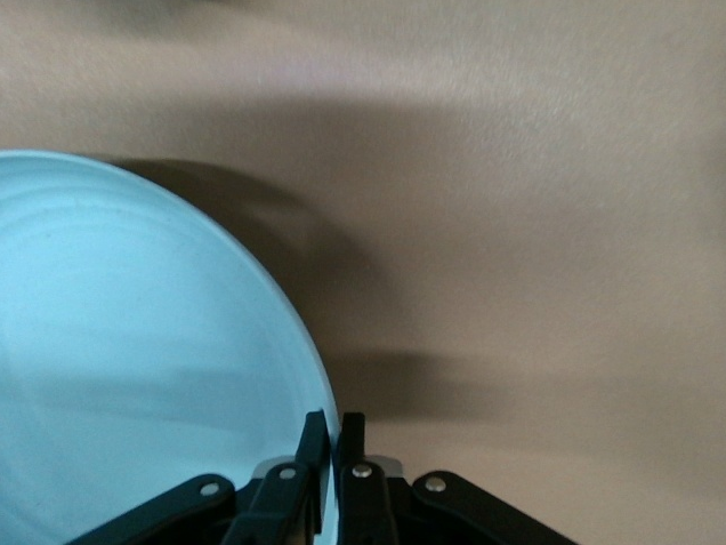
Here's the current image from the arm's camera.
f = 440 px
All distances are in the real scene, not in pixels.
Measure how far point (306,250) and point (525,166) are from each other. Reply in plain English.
The distance is about 8 cm.
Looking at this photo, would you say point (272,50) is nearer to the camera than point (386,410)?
Yes
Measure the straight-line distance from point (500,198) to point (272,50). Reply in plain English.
About 9 cm apart.
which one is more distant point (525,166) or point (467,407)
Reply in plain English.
Point (467,407) is further.
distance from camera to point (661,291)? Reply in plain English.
That's 16 cm.
